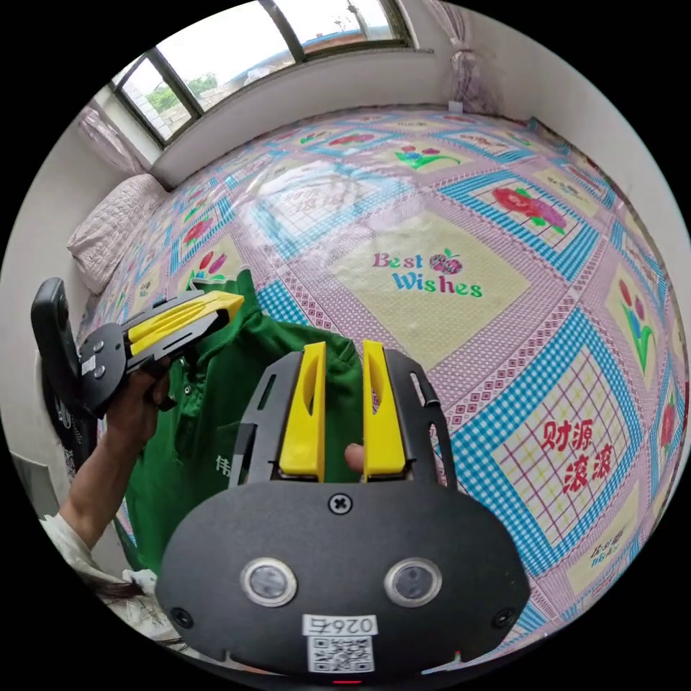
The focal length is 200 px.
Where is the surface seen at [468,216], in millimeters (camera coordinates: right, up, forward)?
(173, 190, 220)

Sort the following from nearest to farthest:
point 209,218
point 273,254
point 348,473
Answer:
1. point 348,473
2. point 273,254
3. point 209,218

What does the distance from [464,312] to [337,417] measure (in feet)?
0.525

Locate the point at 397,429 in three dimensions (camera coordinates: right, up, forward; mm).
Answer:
(19, -29, 71)

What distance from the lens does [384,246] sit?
23.5cm

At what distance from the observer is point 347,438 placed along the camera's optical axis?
0.166 metres

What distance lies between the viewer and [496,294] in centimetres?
17.9

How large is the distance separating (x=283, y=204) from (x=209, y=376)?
1.133ft

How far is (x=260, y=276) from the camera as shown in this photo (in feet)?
0.898

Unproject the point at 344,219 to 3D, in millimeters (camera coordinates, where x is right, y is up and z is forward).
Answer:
(-4, 197, 270)

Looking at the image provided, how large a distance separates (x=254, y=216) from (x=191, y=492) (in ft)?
1.661

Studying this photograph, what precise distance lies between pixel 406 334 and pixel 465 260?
0.398ft

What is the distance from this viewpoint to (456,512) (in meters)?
0.040

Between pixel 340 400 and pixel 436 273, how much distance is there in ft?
0.555

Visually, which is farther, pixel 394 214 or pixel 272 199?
pixel 272 199

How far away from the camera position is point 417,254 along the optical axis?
21.9cm

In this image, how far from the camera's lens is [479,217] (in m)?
0.216

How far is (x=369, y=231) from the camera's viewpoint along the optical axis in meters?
0.250

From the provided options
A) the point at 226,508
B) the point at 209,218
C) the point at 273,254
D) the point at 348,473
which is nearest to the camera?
the point at 226,508

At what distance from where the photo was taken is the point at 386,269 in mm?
223

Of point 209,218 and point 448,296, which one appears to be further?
point 209,218

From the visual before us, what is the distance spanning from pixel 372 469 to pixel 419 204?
336 millimetres

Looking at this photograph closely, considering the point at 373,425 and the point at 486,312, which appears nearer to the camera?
the point at 373,425
